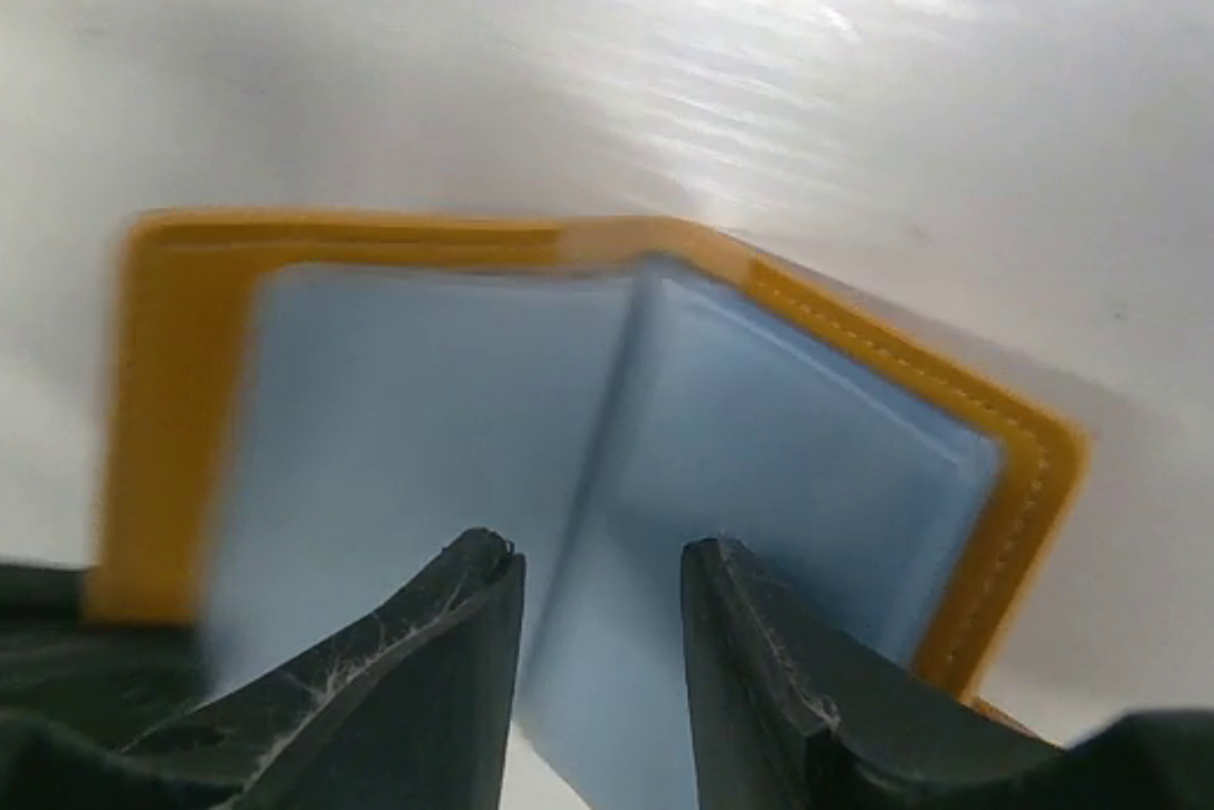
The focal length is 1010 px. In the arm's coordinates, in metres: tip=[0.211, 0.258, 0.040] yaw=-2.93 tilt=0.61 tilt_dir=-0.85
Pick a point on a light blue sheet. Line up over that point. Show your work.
Light blue sheet: pixel (599, 415)
Going straight down, the gripper lands at: (632, 516)
Gap right in the picture ≈ -0.007 m
Gap up in the picture ≈ 0.017 m
Picture right, in the arm's axes = (cos(yaw), sin(yaw)) = (cos(-2.93), sin(-2.93)) = (-0.978, -0.210)
Picture up, in the arm's axes = (-sin(yaw), cos(yaw)) = (0.210, -0.978)
Move = gap right × picture right + gap up × picture up = -0.007 × (-0.978, -0.210) + 0.017 × (0.210, -0.978) = (0.010, -0.015) m
Target = tip + move = (0.211, 0.258) + (0.010, -0.015) = (0.221, 0.243) m
Distance to move = √(0.010² + (-0.015)²) = 0.018 m
Lined up to begin with (within 0.02 m)? 0.018 < 0.02, so yes
